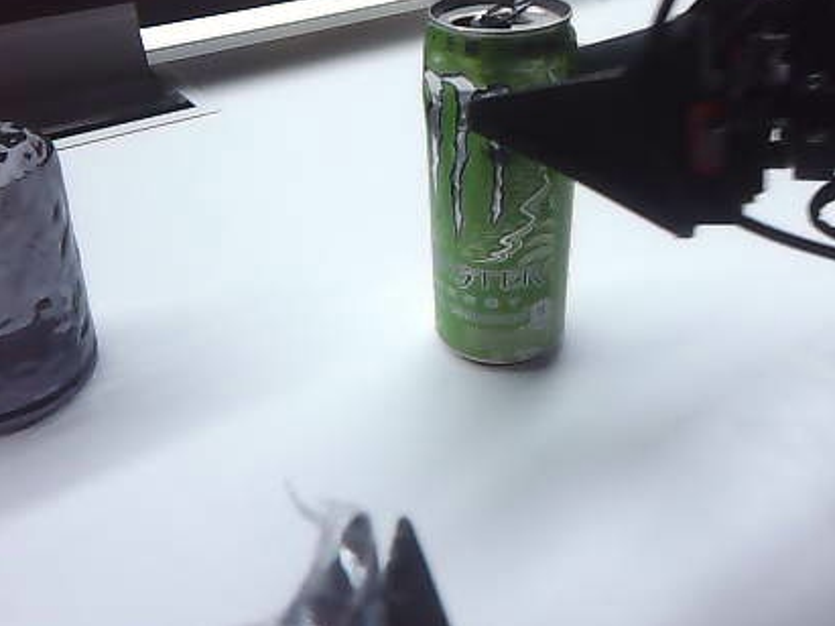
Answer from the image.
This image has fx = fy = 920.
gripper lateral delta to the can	2.0 cm to the right
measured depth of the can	35.0 cm
